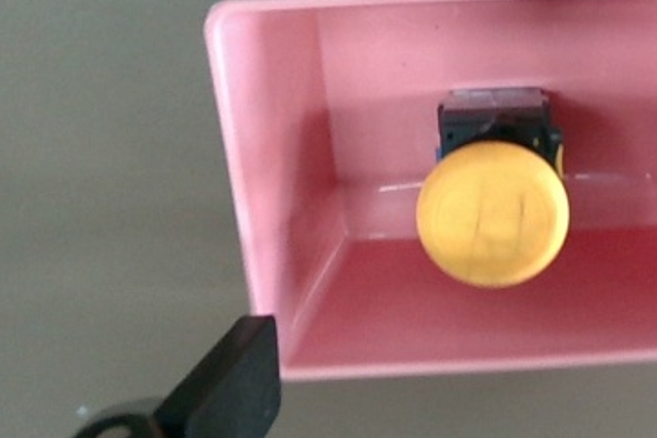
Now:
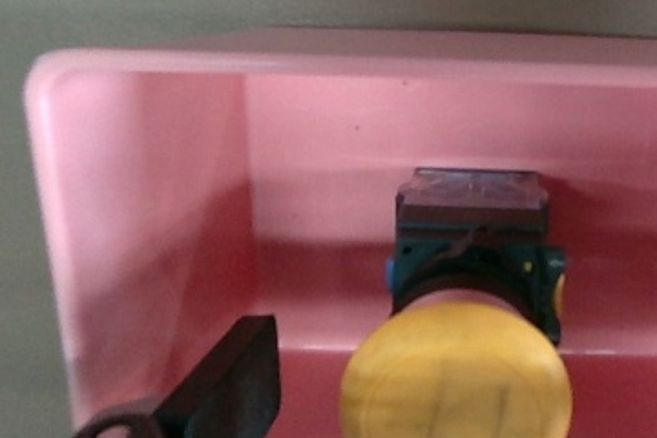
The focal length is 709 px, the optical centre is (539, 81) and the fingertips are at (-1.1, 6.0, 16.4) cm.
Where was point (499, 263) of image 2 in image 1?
[515, 135]
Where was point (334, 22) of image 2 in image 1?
out of view
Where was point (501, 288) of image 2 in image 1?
[516, 143]
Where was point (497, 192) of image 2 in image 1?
[510, 98]
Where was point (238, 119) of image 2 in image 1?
[318, 63]
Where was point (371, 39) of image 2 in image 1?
out of view
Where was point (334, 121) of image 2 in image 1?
[387, 60]
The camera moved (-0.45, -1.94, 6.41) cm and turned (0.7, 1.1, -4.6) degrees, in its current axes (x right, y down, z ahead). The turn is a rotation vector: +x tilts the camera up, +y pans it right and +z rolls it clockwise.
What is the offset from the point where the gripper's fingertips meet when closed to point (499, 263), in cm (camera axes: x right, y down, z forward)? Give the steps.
Match in image 1: (515, 135)
Lens distortion: small
Without the rotation = (515, 135) rotated by (-0.7, -1.1, 4.6) degrees = (497, 141)
Parallax in y = 141 - 263 = -122 px
Pixels from centre = 141 - 81 = 60 px
Depth = (focal length × move down - pixels from centre × move ahead) / parallax = (709 × (-1.94) - 60 × 6.41) / (-122) = (-1375.46 - 384.6) / (-122) = -1760.06 / (-122) = 14.4 cm
Right of the camera = (x - centre x) × depth / focal length = (499 - 539) × 14.4 / 709 = -0.8 cm
Down from the camera = (y - centre y) × depth / focal length = (263 - 81) × 14.4 / 709 = 3.7 cm
From the fingertips = (right, down, depth) - fingertips = (-0.8, 3.7, 14.4) - (-1.1, 6.0, 16.4) = (0.3, -2.3, -2.0) cm
Between the fingers? no
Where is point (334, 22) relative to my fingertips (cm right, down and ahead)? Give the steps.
Match in image 1: out of view, so can't triangulate
Depth by eye ≈ 18.2 cm
Right of the camera = (x - centre x) × depth / focal length = (334 - 539) × 18.2 / 709 = -5.3 cm
Down from the camera = (y - centre y) × depth / focal length = (22 - 81) × 18.2 / 709 = -1.5 cm
From the fingertips = (right, down, depth) - fingertips = (-5.3, -1.5, 18.2) - (-1.1, 6.0, 16.4) = (-4.2, -7.5, 1.8) cm
Between the fingers? no
